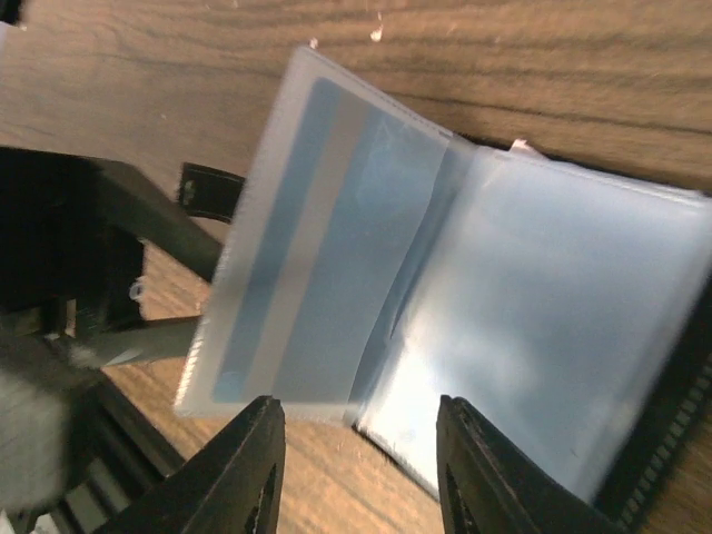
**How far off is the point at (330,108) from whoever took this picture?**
approx. 10.6 centimeters

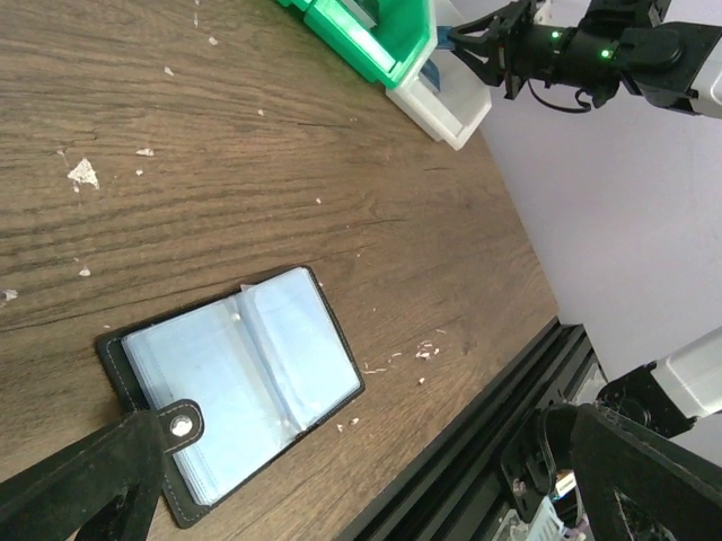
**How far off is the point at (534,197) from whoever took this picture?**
approx. 73.3 centimeters

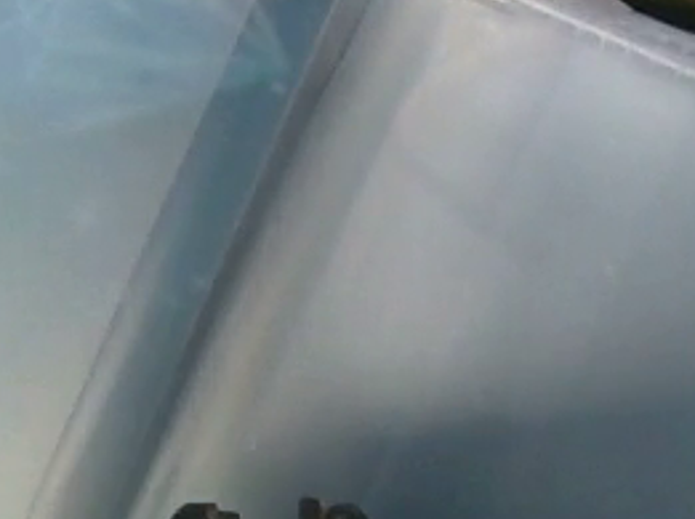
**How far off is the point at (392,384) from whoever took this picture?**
approx. 9.3 centimeters

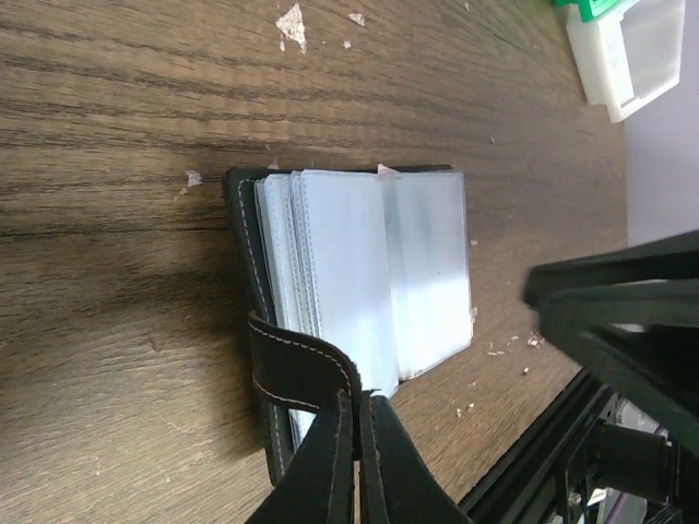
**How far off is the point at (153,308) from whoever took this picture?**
approx. 12.8 centimeters

